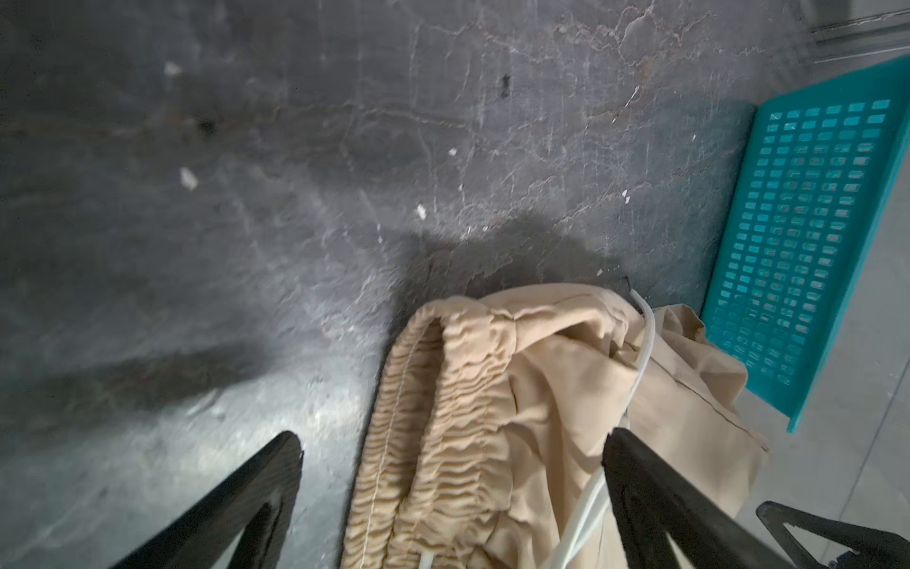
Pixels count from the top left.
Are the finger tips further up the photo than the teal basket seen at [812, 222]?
No.

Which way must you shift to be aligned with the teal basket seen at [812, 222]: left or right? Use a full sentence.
To center on the teal basket seen at [812, 222], the arm must translate right.

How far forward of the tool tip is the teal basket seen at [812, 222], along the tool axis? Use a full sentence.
The approach depth from the fingertips to the teal basket seen at [812, 222] is about 22.3 centimetres.

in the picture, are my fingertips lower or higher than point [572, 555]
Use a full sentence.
The fingertips are higher in the picture.

